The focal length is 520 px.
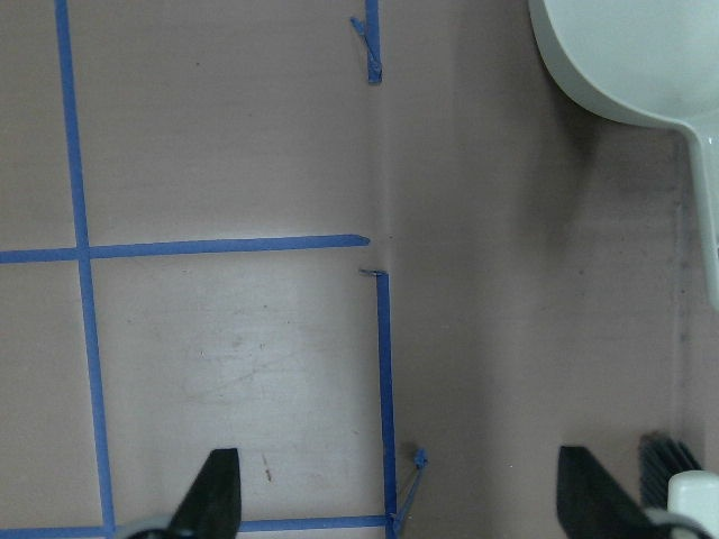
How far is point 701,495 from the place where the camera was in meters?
0.378

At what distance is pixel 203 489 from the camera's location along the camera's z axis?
0.122 metres

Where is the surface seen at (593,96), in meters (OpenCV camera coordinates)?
(0.164, -0.125, 0.369)

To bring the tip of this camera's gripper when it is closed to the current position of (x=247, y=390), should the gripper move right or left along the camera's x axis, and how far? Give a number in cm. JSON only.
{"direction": "left", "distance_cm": 10.8}

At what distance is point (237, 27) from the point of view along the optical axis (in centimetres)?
40.5

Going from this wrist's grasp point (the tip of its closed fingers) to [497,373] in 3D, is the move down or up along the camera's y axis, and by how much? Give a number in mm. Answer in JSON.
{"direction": "down", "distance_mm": 27}

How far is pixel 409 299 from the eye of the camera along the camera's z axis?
0.425m

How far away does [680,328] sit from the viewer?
0.426 meters

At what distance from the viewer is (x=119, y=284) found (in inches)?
16.73

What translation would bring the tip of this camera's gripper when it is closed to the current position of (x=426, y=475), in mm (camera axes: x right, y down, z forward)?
(41, 115, 279)

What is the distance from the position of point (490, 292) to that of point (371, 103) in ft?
0.586

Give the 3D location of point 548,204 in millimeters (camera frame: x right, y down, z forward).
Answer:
(149, -54, 418)

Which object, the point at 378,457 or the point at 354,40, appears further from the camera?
the point at 378,457

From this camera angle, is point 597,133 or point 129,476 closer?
point 597,133

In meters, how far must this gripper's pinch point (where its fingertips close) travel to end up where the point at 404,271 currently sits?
0.270

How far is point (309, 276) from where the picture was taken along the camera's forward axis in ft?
1.390

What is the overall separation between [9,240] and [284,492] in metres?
0.307

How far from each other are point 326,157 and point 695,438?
1.267 feet

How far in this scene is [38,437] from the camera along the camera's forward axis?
43.7 cm

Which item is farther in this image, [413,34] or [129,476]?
[129,476]

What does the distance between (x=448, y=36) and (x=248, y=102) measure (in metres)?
0.165

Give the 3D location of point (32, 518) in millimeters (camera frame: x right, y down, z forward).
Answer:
(-283, 211, 443)

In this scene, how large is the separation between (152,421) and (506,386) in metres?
0.296

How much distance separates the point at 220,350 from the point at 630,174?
0.361 m

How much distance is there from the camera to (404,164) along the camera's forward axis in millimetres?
415
